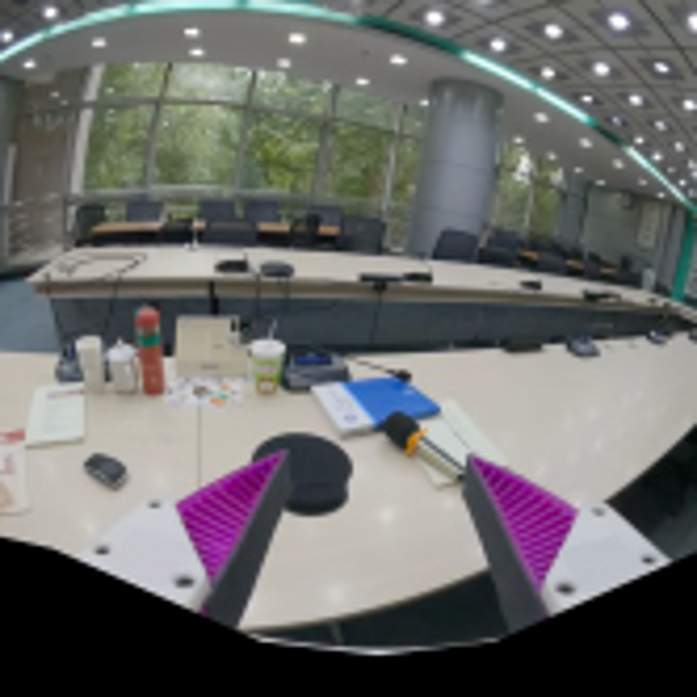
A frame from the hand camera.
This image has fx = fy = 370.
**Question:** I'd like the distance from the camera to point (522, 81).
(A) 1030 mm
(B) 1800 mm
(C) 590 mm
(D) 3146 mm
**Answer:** D

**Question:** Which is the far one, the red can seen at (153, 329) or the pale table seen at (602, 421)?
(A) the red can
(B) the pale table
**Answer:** B

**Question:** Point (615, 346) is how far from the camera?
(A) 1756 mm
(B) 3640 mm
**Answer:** A

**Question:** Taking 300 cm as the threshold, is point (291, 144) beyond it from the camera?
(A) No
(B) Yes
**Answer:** B

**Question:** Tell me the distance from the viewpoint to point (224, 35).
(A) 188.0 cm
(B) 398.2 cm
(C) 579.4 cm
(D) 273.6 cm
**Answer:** D

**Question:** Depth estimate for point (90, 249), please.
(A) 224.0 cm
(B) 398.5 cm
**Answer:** A

